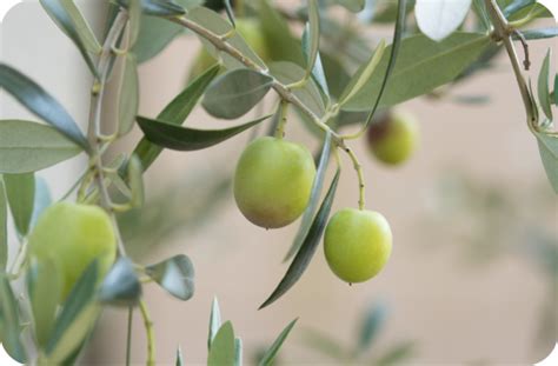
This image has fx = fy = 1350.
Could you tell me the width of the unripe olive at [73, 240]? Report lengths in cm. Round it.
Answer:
2 cm
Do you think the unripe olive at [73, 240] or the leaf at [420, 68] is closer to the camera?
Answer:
the unripe olive
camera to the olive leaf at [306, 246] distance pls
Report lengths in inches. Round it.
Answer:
14 in
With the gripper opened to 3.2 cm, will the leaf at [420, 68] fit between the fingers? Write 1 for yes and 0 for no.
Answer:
1
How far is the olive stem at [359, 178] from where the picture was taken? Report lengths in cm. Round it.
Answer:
36 cm
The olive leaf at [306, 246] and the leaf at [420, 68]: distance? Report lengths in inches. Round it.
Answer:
3 in
